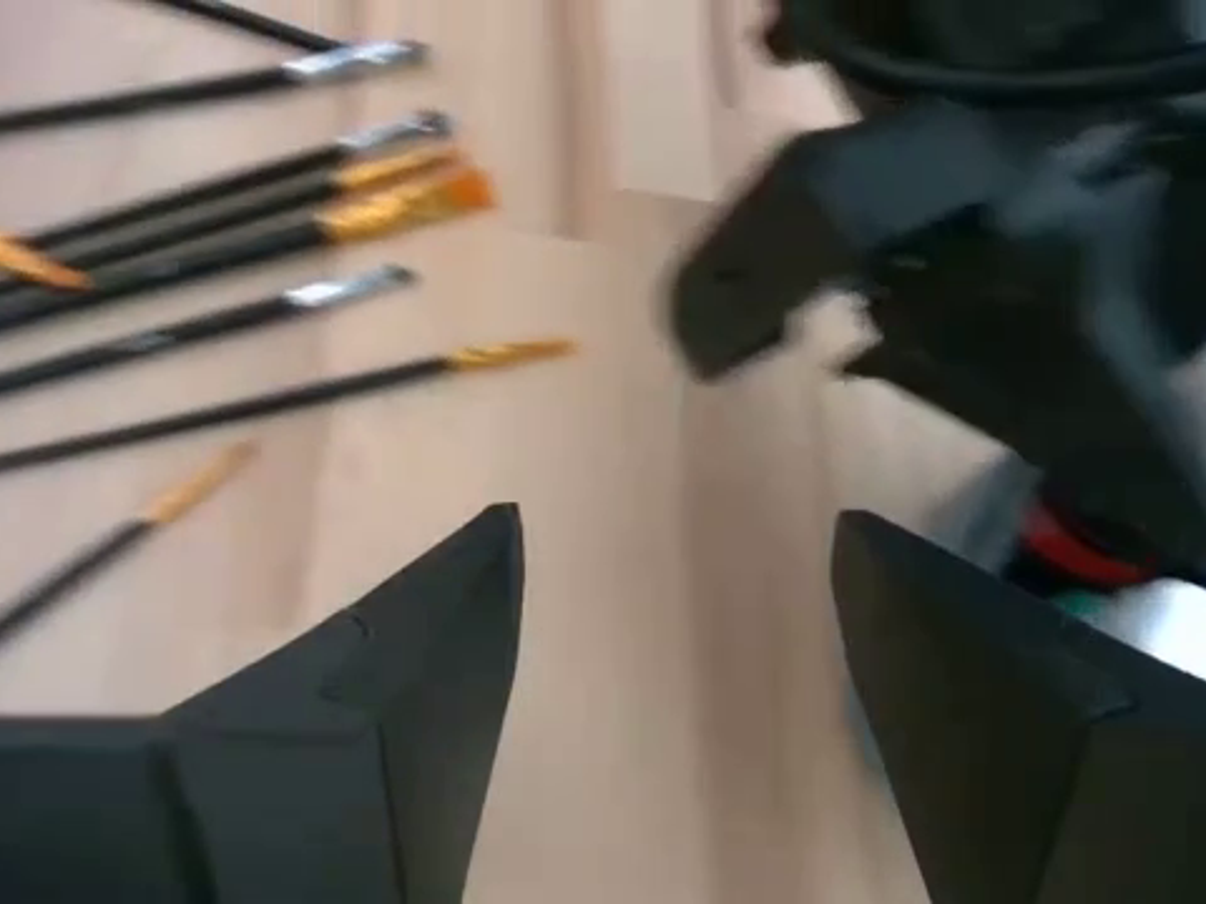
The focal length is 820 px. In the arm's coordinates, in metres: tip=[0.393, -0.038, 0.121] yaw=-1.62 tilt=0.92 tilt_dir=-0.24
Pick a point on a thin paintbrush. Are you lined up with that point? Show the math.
Thin paintbrush: pixel (197, 488)
Where the gripper would land if lowered vertically: (540, 761)
Offset right in the image ≈ -0.099 m
Offset up in the image ≈ 0.065 m
Image right, in the arm's axes = (cos(yaw), sin(yaw)) = (cos(-1.62), sin(-1.62)) = (-0.049, -0.999)
Image up, in the arm's axes = (-sin(yaw), cos(yaw)) = (0.999, -0.049)
Move = offset right · image right + offset up · image up = -0.099 · (-0.049, -0.999) + 0.065 · (0.999, -0.049) = (0.070, 0.096) m
New position = tip + move = (0.393, -0.038) + (0.070, 0.096) = (0.463, 0.058) m
Length of the move = √(0.070² + 0.096²) = 0.119 m
Lined up (within 0.02 m)? 0.119 ≥ 0.02, so no
